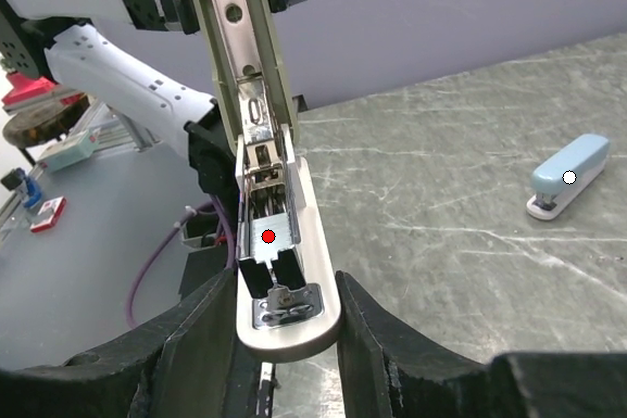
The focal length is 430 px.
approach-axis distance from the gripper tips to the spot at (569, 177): 21.3 cm
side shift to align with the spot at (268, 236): left by 0.3 cm
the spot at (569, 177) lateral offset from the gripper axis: right by 25.9 cm
